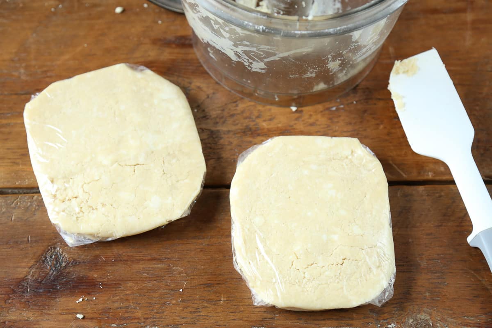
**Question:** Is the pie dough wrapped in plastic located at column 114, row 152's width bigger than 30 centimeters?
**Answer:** no

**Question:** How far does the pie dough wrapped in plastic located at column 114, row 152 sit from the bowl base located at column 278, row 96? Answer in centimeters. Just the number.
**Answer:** 14.6

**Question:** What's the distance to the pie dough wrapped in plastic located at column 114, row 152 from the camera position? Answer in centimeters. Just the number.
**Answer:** 51.8

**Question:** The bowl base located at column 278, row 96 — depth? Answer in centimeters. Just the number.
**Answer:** 56.2

